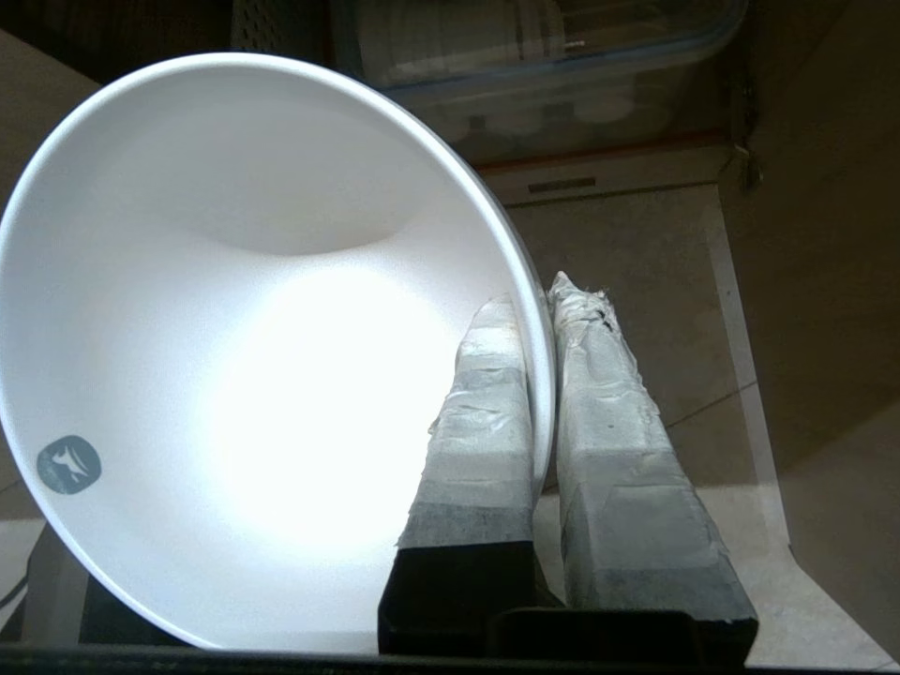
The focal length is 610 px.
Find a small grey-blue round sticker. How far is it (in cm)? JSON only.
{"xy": [67, 460], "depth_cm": 12.9}
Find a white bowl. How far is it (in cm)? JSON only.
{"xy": [259, 247], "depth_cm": 15.3}
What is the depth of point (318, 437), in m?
0.163
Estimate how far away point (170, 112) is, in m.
0.117
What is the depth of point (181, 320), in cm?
15.0
